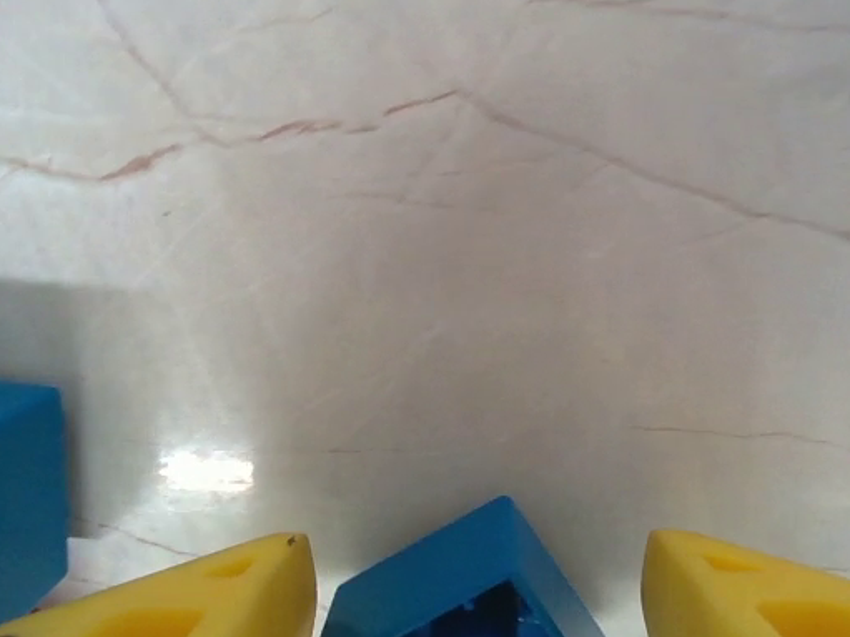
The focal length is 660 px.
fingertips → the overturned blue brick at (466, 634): 10 millimeters
